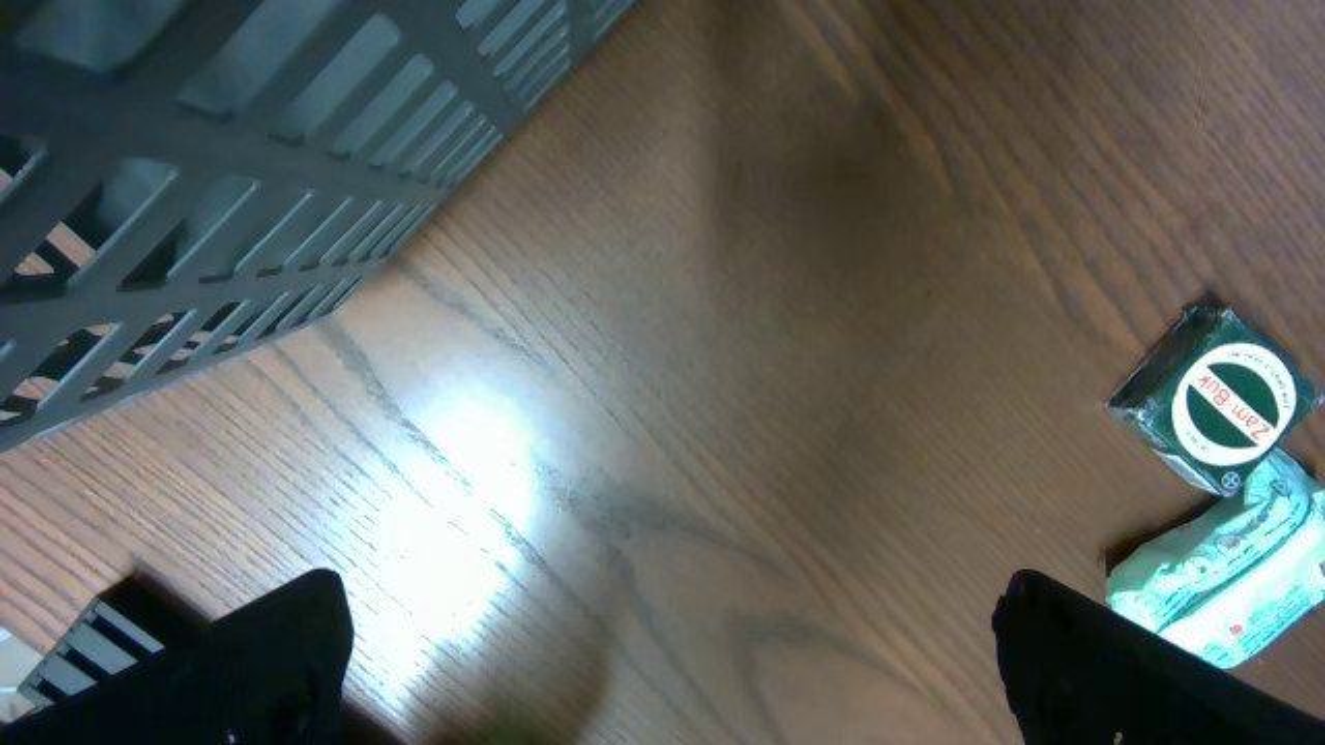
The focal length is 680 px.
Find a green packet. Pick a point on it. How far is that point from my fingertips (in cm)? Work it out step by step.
Where the fingertips would meet: at (661, 611), depth ~ 9.5 cm
Green packet: at (1216, 394), depth ~ 29.7 cm
Ahead = object depth - fingertip depth = 29.7 - 9.5 = 20.2 cm
Right of the fingertips ~ 24.6 cm
Down from the fingertips ~ -2.5 cm
Straight-line distance = sqrt(ahead**2 + right**2 + down**2) = sqrt(20.2**2 + 24.6**2 + (-2.5)**2) = 31.9 cm
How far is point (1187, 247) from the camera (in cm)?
31.1
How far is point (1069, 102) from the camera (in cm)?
29.9
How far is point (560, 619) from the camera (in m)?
0.327
